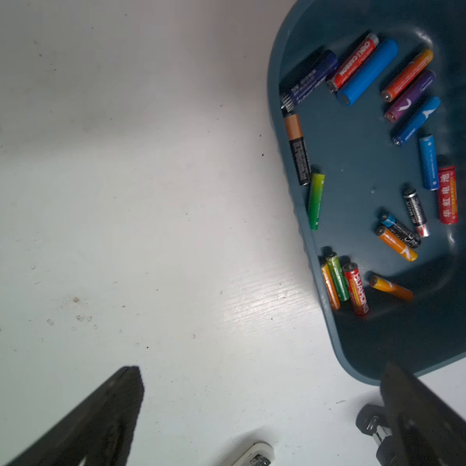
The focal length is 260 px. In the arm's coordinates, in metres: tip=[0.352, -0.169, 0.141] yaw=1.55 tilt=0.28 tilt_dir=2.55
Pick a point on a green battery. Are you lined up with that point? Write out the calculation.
Green battery: pixel (341, 285)
Spot straight below the gripper: (241, 257)
Gap right in the picture ≈ 0.087 m
Gap up in the picture ≈ -0.026 m
Picture right, in the arm's axes = (cos(yaw), sin(yaw)) = (cos(1.55), sin(1.55)) = (0.021, 1.000)
Picture up, in the arm's axes = (-sin(yaw), cos(yaw)) = (-1.000, 0.021)
Move = gap right * picture right + gap up * picture up = 0.087 * (0.021, 1.000) + (-0.026) * (-1.000, 0.021) = (0.028, 0.086) m
New position = tip + move = (0.352, -0.169) + (0.028, 0.086) = (0.380, -0.083) m
Distance to move = sqrt(0.028^2 + 0.086^2) = 0.090 m
Lined up (within 0.02 m)? 0.090 >= 0.02, so no
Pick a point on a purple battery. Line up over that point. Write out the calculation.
Purple battery: pixel (411, 94)
Spot straight below the gripper: (241, 257)
Gap right in the picture ≈ 0.132 m
Gap up in the picture ≈ 0.119 m
Picture right, in the arm's axes = (cos(yaw), sin(yaw)) = (cos(1.55), sin(1.55)) = (0.021, 1.000)
Picture up, in the arm's axes = (-sin(yaw), cos(yaw)) = (-1.000, 0.021)
Move = gap right * picture right + gap up * picture up = 0.132 * (0.021, 1.000) + 0.119 * (-1.000, 0.021) = (-0.116, 0.134) m
New position = tip + move = (0.352, -0.169) + (-0.116, 0.134) = (0.236, -0.035) m
Distance to move = sqrt((-0.116)^2 + 0.134^2) = 0.177 m
Lined up before the move (within 0.02 m)? 0.177 >= 0.02, so no
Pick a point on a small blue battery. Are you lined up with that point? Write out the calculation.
Small blue battery: pixel (378, 62)
Spot straight below the gripper: (241, 257)
Gap right in the picture ≈ 0.100 m
Gap up in the picture ≈ 0.137 m
Picture right, in the arm's axes = (cos(yaw), sin(yaw)) = (cos(1.55), sin(1.55)) = (0.021, 1.000)
Picture up, in the arm's axes = (-sin(yaw), cos(yaw)) = (-1.000, 0.021)
Move = gap right * picture right + gap up * picture up = 0.100 * (0.021, 1.000) + 0.137 * (-1.000, 0.021) = (-0.135, 0.103) m
New position = tip + move = (0.352, -0.169) + (-0.135, 0.103) = (0.217, -0.066) m
Distance to move = sqrt((-0.135)^2 + 0.103^2) = 0.170 m
Lined up (within 0.02 m)? 0.170 >= 0.02, so no
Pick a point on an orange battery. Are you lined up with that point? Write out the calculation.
Orange battery: pixel (385, 235)
Spot straight below the gripper: (241, 257)
Gap right in the picture ≈ 0.123 m
Gap up in the picture ≈ 0.015 m
Picture right, in the arm's axes = (cos(yaw), sin(yaw)) = (cos(1.55), sin(1.55)) = (0.021, 1.000)
Picture up, in the arm's axes = (-sin(yaw), cos(yaw)) = (-1.000, 0.021)
Move = gap right * picture right + gap up * picture up = 0.123 * (0.021, 1.000) + 0.015 * (-1.000, 0.021) = (-0.012, 0.123) m
New position = tip + move = (0.352, -0.169) + (-0.012, 0.123) = (0.340, -0.046) m
Distance to move = sqrt((-0.012)^2 + 0.123^2) = 0.124 m
Lined up (within 0.02 m)? 0.124 >= 0.02, so no
